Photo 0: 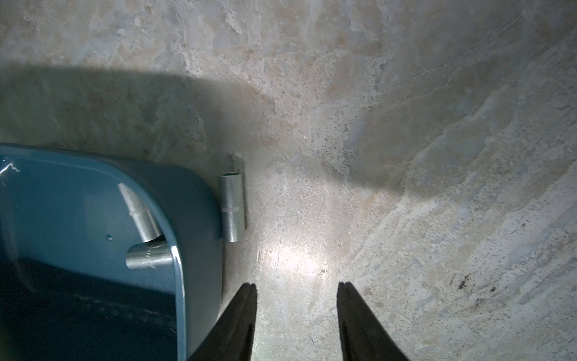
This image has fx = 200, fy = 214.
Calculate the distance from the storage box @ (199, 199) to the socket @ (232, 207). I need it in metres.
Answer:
Approx. 0.022 metres.
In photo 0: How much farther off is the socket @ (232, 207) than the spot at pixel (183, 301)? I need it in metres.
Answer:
Approx. 0.044 metres.
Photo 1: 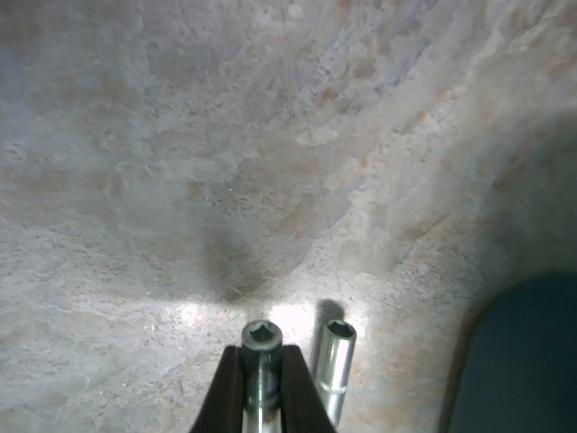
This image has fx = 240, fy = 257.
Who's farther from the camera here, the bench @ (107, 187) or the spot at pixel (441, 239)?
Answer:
The spot at pixel (441, 239).
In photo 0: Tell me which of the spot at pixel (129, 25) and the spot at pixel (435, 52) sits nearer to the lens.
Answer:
The spot at pixel (435, 52).
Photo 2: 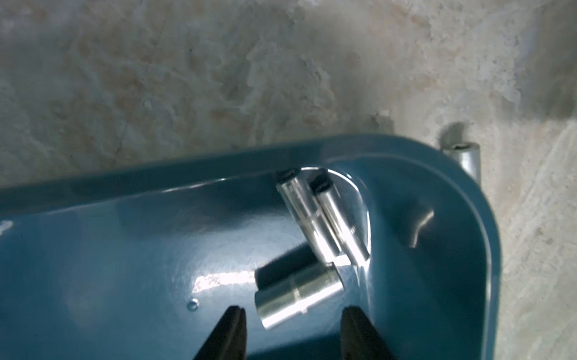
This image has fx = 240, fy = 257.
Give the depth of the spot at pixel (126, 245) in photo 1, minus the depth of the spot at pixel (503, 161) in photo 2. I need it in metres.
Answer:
-0.041 metres.
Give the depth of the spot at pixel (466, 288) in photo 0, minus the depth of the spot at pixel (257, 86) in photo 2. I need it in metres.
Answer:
0.024 metres.
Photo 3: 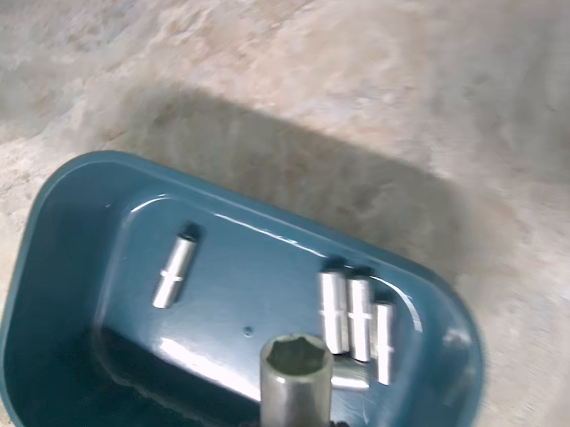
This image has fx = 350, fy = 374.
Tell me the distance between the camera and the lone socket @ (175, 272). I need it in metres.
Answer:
Approx. 0.232 metres.
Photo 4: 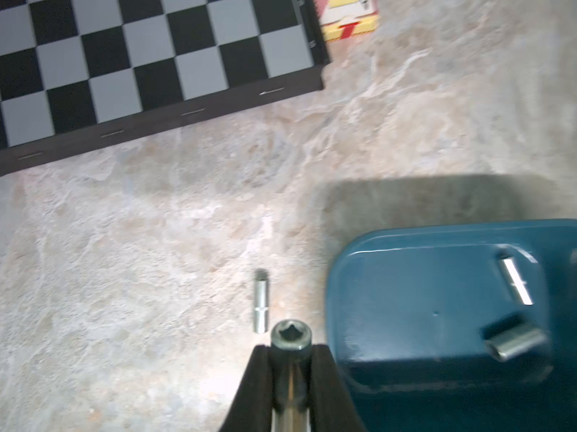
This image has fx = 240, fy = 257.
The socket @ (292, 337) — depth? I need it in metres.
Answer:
Approx. 0.070 metres.
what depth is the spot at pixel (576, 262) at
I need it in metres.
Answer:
Approx. 0.216 metres.
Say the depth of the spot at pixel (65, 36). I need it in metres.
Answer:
Approx. 0.229 metres.
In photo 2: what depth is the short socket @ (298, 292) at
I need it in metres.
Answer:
Approx. 0.130 metres.
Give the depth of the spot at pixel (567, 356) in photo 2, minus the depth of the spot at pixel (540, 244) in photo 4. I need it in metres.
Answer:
-0.044 metres.
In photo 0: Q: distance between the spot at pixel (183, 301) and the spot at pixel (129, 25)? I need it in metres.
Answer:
Approx. 0.175 metres.
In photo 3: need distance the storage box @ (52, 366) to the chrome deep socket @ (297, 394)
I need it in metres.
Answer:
Approx. 0.222 metres.
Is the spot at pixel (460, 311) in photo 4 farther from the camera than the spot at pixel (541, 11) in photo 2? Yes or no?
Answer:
Yes.
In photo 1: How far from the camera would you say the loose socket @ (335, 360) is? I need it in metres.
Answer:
Approx. 0.112 metres.
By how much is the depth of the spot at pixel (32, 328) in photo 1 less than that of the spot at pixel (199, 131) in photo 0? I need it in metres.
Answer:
0.049 metres.
